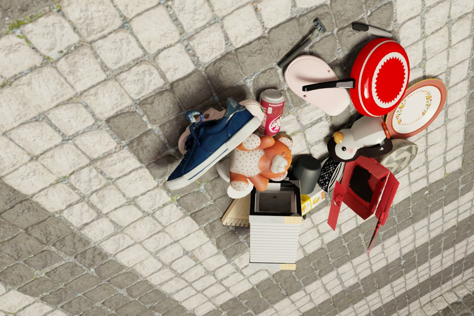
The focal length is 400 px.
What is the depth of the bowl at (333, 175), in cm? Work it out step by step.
Opposite edges: (334, 159), (326, 192)
Physical size parallel to the image plane ≈ 10.8 cm
Size in pixels = √((334 - 326)² + (192 - 159)²) = 34 px
Distance = focal length × physical size / size in pixels = 400 × 10.8 / 34 = 127.1 cm
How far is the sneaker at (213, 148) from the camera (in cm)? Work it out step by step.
Opposite edges: (165, 182), (260, 105)
Physical size parallel to the image plane ≈ 28.1 cm
Size in pixels = √((260 - 165)² + (182 - 105)²) = 122 px
Distance = focal length × physical size / size in pixels = 400 × 28.1 / 122 = 92.1 cm
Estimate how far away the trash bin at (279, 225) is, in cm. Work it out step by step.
Opposite edges: (274, 181), (274, 269)
Physical size parallel to the image plane ≈ 26.6 cm
Size in pixels = 269 - 181 = 88 px
Distance = focal length × physical size / size in pixels = 400 × 26.6 / 88 = 120.9 cm
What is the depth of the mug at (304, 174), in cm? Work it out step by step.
Opposite edges: (312, 156), (300, 193)
Physical size parallel to the image plane ≈ 11.9 cm
Size in pixels = √((312 - 300)² + (193 - 156)²) = 39 px
Distance = focal length × physical size / size in pixels = 400 × 11.9 / 39 = 122.1 cm
